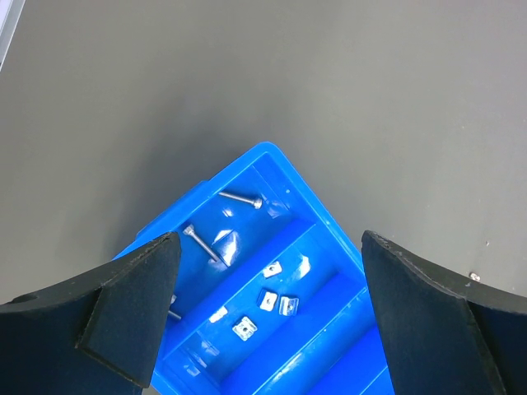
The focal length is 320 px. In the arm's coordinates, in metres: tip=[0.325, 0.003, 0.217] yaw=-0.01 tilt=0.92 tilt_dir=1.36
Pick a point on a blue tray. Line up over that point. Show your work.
Blue tray: at (321, 350)
Spot straight below the gripper: (225, 221)
Gap right in the image ≈ 0.112 m
Gap up in the image ≈ -0.150 m
Image right, in the arm's axes = (cos(yaw), sin(yaw)) = (cos(-0.01), sin(-0.01)) = (1.000, -0.010)
Image up, in the arm's axes = (-sin(yaw), cos(yaw)) = (0.010, 1.000)
Move = gap right × image right + gap up × image up = 0.112 × (1.000, -0.010) + (-0.150) × (0.010, 1.000) = (0.111, -0.151) m
Target = tip + move = (0.325, 0.003) + (0.111, -0.151) = (0.436, -0.148) m
Length of the move = √(0.111² + (-0.151)²) = 0.187 m
Lined up before the move (within 0.02 m)? 0.187 ≥ 0.02, so no
